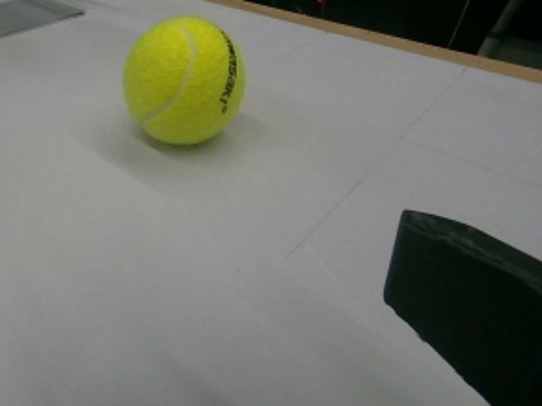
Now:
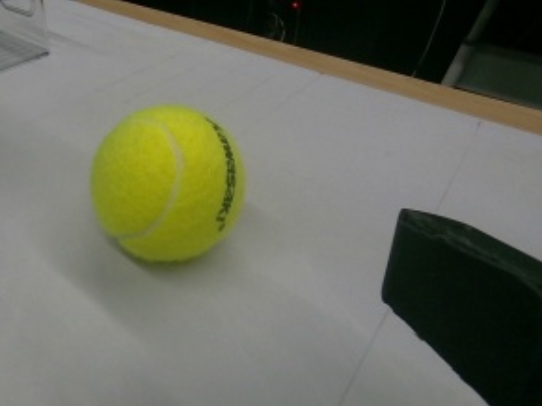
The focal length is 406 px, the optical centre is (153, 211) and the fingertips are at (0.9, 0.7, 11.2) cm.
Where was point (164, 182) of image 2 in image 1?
[180, 65]
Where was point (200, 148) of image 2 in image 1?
[209, 41]
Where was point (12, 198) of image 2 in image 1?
[55, 108]
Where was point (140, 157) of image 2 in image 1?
[163, 47]
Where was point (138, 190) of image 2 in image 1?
[160, 72]
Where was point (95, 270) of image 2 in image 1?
[124, 153]
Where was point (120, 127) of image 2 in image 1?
[148, 30]
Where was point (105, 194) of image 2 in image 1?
[134, 79]
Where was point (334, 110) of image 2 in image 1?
[333, 57]
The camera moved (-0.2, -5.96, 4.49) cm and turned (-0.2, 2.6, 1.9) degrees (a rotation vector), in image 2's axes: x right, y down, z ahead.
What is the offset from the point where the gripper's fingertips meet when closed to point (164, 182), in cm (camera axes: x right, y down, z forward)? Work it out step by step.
Match in image 1: (180, 65)
Lens distortion: small
Without the rotation = (180, 65) rotated by (0.2, -2.6, -1.9) degrees = (157, 63)
Disparity in y = 63 − 182 = -119 px
Pixels from centre = 63 − 211 = -148 px
Depth = (focal length × move down − pixels from centre × move ahead) / disparity = (406 × (-5.96) − (-148) × 4.49) / (-119) = (-2419.76 − (-664.52)) / (-119) = -1755.24 / (-119) = 14.7 cm
Right of the camera = (x − centre x) × depth / focal length = (164 − 153) × 14.7 / 406 = 0.4 cm
Down from the camera = (y − centre y) × depth / focal length = (182 − 211) × 14.7 / 406 = -1.0 cm
Offset = (right, down, depth) − fingertips = (0.4, -1.0, 14.7) − (0.9, 0.7, 11.2) = (-0.5, -1.7, 3.5) cm
If I closed now, would that point be between the fingertips? no
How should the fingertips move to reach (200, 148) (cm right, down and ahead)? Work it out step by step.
Match in image 1: (209, 41)
Lens distortion: small
Without the rotation = (209, 41) rotated by (0.2, -2.6, -1.9) degrees = (185, 39)
Disparity in y = 39 − 148 = -109 px
Pixels from centre = 39 − 211 = -172 px
Depth = (focal length × move down − pixels from centre × move ahead) / disparity = (406 × (-5.96) − (-172) × 4.49) / (-109) = (-2419.76 − (-772.28)) / (-109) = -1647.48 / (-109) = 15.1 cm
Right of the camera = (x − centre x) × depth / focal length = (200 − 153) × 15.1 / 406 = 1.7 cm
Down from the camera = (y − centre y) × depth / focal length = (148 − 211) × 15.1 / 406 = -2.3 cm
Offset = (right, down, depth) − fingertips = (1.7, -2.3, 15.1) − (0.9, 0.7, 11.2) = (0.8, -3.0, 3.9) cm
If I closed now, would that point be between the fingertips? no
